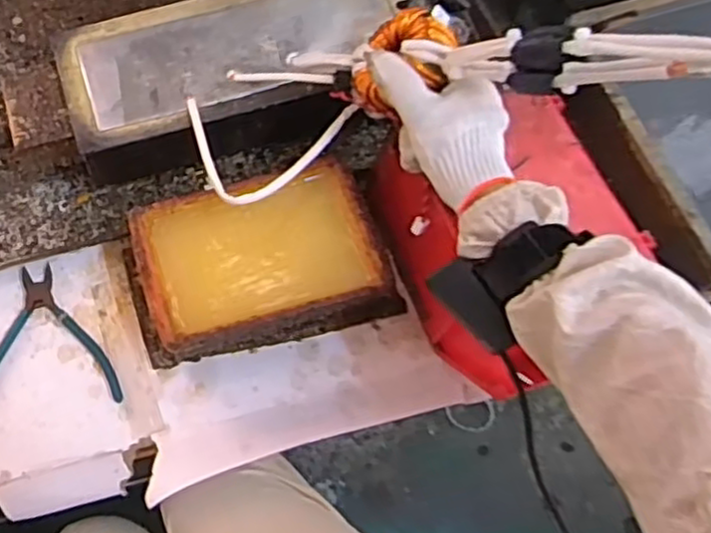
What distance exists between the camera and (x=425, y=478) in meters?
1.458

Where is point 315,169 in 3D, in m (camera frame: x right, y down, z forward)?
(-0.042, -0.087, 0.639)

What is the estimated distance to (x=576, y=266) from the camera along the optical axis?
47.9 cm

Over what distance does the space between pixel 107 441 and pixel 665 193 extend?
0.533 m

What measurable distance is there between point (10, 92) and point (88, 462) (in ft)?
1.140

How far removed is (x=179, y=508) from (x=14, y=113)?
396mm

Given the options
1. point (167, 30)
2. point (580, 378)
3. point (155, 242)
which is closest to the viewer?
point (580, 378)

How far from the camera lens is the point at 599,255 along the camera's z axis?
477mm

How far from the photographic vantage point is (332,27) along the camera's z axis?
26.23 inches

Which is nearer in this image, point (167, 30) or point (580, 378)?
point (580, 378)

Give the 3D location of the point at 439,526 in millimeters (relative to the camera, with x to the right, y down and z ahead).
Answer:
(136, 489, 1431)

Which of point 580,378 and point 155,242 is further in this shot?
point 155,242

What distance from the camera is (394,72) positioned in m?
0.531

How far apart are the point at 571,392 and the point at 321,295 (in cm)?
20.4

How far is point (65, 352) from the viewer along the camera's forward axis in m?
0.595

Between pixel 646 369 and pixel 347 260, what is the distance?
25.2cm

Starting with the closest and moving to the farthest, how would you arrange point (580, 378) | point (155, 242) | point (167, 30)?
point (580, 378) → point (155, 242) → point (167, 30)

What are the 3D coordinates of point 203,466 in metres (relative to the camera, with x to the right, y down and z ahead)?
(-0.128, 0.164, 0.570)

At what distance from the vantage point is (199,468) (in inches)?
22.36

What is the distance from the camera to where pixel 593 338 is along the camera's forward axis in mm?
453

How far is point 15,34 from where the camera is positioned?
70.8 centimetres

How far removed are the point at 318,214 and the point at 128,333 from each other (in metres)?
0.201
